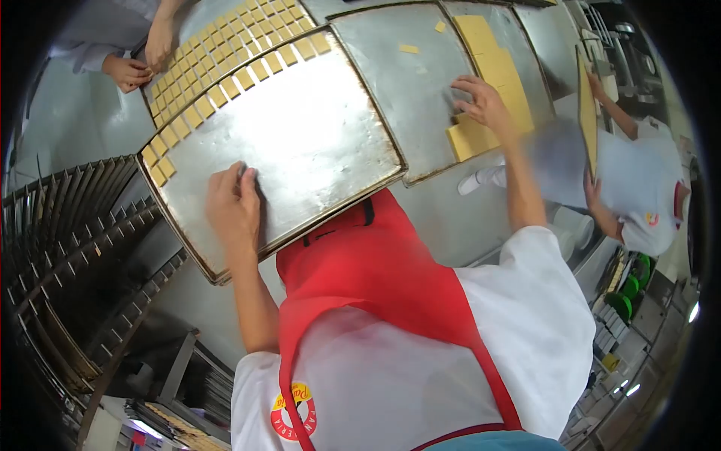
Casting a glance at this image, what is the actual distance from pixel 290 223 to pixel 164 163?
0.909 ft

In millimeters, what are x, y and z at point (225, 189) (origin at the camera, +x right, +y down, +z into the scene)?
(-180, -62, 288)

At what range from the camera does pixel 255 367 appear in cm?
26.7

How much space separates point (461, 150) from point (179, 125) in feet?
1.964

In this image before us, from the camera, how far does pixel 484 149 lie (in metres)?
0.484

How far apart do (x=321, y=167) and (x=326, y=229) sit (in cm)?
14.4

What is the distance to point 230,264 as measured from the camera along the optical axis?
333 millimetres

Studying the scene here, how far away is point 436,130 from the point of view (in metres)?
0.479

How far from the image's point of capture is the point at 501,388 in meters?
0.133

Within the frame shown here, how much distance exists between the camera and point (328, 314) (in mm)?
258

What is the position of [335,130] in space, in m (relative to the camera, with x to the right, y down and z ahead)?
(-0.030, -0.178, 0.372)

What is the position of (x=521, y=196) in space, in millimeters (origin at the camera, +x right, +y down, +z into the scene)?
(318, -68, 348)

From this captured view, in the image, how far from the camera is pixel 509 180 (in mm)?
356

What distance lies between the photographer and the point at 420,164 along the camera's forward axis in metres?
0.500

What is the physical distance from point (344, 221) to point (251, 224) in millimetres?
247

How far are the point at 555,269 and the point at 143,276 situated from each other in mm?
2065

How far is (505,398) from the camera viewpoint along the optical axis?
124mm
